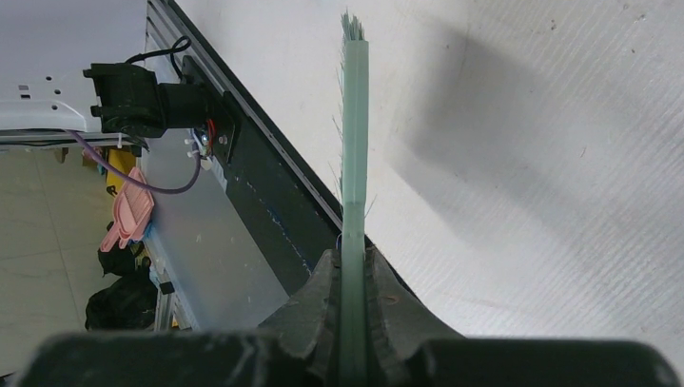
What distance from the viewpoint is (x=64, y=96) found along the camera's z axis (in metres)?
0.492

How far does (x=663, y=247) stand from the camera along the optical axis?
0.648 feet

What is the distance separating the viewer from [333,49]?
38.2cm

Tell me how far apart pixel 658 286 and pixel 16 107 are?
0.611 metres

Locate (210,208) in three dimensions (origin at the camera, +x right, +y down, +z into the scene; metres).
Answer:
(-0.209, 0.025, 0.663)

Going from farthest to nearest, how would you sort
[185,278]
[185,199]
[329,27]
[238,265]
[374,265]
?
[185,278] → [185,199] → [238,265] → [329,27] → [374,265]

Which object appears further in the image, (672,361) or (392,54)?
(392,54)

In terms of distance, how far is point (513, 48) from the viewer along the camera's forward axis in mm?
249

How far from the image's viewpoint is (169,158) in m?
0.801

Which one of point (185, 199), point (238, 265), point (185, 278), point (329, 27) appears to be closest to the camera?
point (329, 27)

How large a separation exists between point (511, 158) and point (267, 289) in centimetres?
38.0

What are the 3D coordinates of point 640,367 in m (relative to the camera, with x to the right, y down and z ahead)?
(0.024, 0.014, 0.031)

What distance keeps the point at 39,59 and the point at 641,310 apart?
3.014 ft

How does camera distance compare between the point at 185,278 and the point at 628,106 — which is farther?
the point at 185,278

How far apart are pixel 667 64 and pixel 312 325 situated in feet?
0.704

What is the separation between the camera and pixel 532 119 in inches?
9.60

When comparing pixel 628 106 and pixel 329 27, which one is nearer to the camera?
pixel 628 106

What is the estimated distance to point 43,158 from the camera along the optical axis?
321.8 centimetres

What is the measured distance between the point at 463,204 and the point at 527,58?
0.337 feet

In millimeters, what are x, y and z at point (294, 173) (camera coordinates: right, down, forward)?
(-54, -22, 471)

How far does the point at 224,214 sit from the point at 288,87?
0.836ft

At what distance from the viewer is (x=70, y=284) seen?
269.4cm

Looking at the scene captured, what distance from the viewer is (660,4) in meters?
0.190
